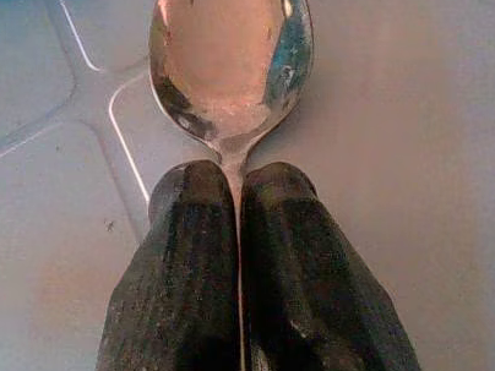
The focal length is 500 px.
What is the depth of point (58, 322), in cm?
9.8
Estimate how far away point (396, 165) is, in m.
0.109
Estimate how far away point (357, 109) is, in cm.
11.8
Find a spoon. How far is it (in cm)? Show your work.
Pixel: (229, 31)
Endpoints: (150, 39), (298, 98)
Size in pixels = √((298 - 150)² + (98 - 39)²) = 159 px
Actual size ≈ 4.0 cm
Distance = focal length × actual size / size in pixels = 500 × 4.0 / 159 = 12.6 cm
